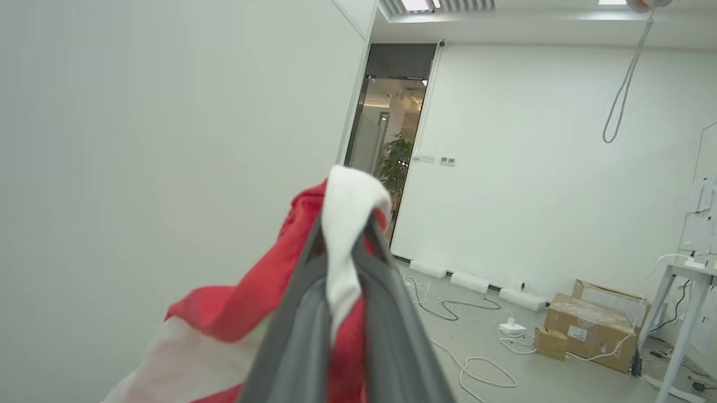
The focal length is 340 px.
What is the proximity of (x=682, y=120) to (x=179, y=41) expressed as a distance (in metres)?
3.70

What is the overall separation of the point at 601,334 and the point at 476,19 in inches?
103.02

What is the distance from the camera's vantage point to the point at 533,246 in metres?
3.25

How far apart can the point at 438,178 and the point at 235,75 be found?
3.16 m

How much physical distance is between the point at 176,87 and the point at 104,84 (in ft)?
0.40

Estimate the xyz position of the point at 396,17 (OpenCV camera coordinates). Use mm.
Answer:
(369, -1784, 3260)

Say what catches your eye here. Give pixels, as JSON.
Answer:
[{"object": "table", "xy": [715, 280]}, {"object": "garment", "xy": [223, 305]}]

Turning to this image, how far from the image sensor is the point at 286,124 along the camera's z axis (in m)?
0.86

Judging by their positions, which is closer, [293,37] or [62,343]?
[62,343]

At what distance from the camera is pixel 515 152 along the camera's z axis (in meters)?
3.33

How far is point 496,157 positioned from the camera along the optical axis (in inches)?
133.68

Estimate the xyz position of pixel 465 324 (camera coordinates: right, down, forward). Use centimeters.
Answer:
(71.7, 82.2, 232.4)

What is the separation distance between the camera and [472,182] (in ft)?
11.47

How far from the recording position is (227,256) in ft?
2.52

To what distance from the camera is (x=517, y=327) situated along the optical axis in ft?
7.95

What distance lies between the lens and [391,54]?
12.506ft

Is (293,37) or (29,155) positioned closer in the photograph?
(29,155)

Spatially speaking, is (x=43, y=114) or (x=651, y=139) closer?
(x=43, y=114)
